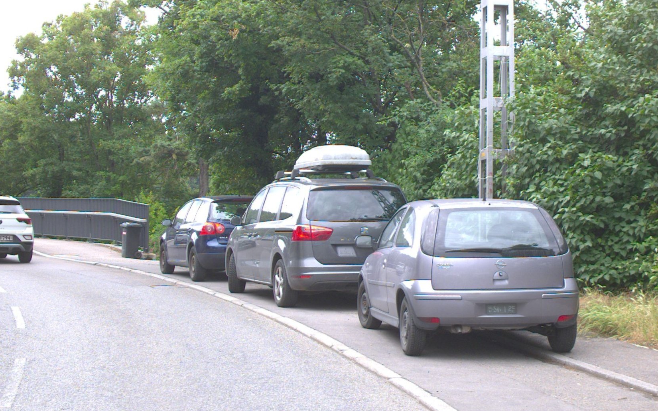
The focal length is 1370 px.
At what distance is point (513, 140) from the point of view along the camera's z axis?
17.3 meters

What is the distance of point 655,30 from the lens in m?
16.0

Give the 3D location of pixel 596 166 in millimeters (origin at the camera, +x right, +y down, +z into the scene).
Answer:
(2956, -430, 15088)

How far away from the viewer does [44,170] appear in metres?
51.2

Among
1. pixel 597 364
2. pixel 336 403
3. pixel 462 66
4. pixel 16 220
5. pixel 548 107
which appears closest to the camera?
pixel 336 403

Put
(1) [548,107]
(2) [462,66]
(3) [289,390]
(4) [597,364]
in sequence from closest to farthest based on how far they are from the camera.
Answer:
(3) [289,390]
(4) [597,364]
(1) [548,107]
(2) [462,66]

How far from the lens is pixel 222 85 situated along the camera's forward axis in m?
27.0

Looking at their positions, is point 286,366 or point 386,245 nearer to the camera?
point 286,366

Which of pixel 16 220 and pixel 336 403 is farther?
pixel 16 220

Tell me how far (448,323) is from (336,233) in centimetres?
545

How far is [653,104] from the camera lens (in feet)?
49.3

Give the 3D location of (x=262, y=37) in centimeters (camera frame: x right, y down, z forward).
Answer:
(-122, -307, 2510)

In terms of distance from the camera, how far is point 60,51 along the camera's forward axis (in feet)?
163

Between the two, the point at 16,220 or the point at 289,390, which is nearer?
the point at 289,390

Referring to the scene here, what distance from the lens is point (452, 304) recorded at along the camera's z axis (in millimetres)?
12048

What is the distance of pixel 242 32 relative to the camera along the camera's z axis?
79.2 feet

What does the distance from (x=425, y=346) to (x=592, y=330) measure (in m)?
2.73

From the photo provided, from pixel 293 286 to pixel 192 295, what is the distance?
351 centimetres

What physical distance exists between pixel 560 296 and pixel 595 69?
479cm

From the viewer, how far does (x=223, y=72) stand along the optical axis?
89.6 ft

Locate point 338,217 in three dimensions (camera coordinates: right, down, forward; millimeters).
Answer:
(127, 156, 17495)

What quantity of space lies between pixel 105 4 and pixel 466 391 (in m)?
43.8

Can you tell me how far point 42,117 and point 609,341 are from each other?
128 feet
